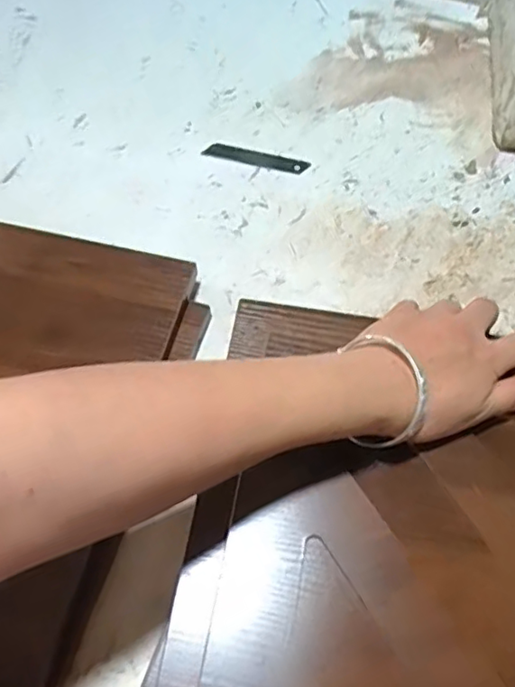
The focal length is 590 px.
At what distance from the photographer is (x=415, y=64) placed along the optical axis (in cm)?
64.6

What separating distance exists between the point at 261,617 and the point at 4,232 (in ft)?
1.226

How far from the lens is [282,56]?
649mm

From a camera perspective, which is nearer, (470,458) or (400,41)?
(470,458)

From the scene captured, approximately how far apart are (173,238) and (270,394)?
0.959ft

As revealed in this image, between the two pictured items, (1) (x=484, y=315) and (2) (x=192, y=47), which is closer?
(1) (x=484, y=315)

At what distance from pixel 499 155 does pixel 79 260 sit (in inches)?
15.95

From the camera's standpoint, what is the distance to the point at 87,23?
680mm

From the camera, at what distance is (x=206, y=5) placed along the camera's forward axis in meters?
0.692

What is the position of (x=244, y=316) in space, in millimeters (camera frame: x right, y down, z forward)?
(-8, -17, 406)

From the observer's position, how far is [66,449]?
0.216 meters

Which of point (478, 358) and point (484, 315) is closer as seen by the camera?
point (478, 358)

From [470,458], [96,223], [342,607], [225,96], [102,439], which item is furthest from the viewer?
[225,96]

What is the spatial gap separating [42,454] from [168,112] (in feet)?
1.534

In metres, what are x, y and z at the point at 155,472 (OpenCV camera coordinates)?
(-0.041, 0.053, 0.239)

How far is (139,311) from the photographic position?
464 mm

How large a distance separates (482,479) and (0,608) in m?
0.294

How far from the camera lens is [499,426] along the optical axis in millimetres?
356

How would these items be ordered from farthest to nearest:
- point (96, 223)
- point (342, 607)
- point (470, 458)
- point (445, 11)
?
point (445, 11) > point (96, 223) > point (470, 458) > point (342, 607)

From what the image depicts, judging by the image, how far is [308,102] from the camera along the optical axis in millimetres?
614

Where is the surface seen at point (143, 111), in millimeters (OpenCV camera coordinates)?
(-111, -227, 600)

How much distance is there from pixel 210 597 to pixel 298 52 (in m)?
0.563

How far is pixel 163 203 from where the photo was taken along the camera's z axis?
55.0cm
